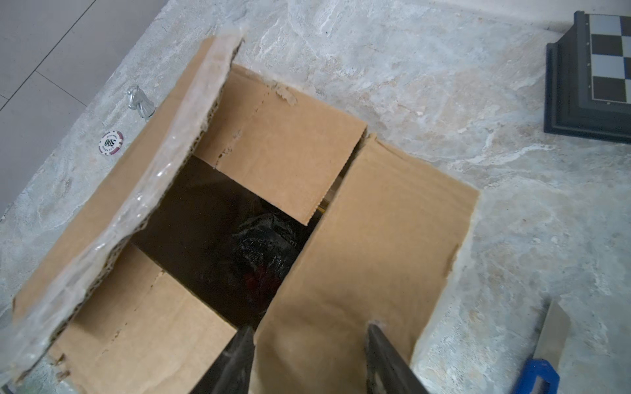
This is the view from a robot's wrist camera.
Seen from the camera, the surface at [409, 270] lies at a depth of 10.3 centimeters.
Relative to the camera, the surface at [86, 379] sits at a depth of 11.3 centimeters.
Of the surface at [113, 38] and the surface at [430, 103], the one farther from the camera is the surface at [113, 38].
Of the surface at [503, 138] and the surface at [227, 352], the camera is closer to the surface at [227, 352].
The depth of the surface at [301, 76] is 33.5 centimeters.
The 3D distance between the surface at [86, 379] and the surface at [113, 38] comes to 57.9 centimeters.
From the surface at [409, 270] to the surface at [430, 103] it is 27.3 centimeters.
